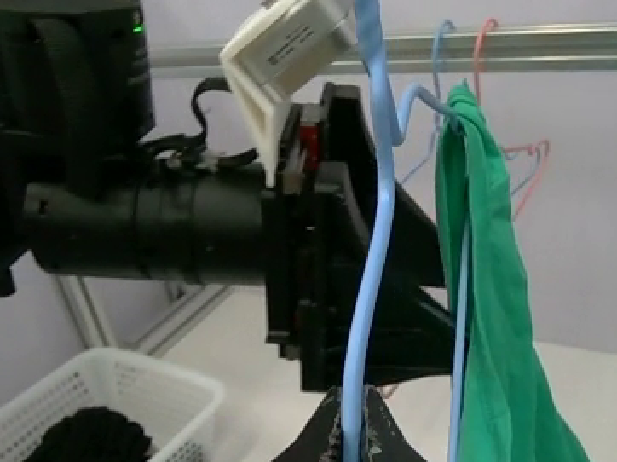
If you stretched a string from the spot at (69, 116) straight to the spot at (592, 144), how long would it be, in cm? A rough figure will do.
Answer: I'd say 71 centimeters.
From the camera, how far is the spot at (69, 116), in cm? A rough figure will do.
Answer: 26 centimeters, roughly.
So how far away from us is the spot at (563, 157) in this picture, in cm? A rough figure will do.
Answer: 84 centimeters, roughly.
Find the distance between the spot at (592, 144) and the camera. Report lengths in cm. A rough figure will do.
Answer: The spot at (592, 144) sits about 81 centimeters away.
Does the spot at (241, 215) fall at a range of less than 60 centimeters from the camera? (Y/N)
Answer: Y.
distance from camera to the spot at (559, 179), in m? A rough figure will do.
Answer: Roughly 0.85 meters.
